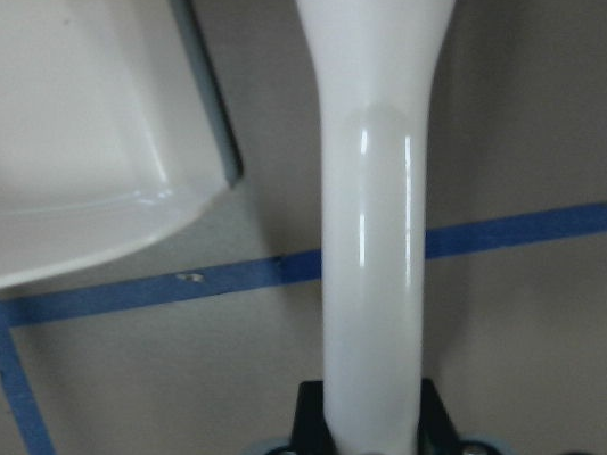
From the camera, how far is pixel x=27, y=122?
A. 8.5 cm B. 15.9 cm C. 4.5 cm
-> B.
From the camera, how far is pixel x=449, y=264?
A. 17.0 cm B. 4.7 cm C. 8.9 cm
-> A.
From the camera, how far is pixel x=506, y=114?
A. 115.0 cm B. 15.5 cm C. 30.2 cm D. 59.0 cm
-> B.
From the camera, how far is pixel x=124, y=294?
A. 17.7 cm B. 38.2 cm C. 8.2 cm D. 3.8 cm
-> A.
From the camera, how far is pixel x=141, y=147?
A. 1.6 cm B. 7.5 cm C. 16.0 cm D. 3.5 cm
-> C.
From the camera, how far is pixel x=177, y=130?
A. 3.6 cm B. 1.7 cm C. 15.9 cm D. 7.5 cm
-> C.
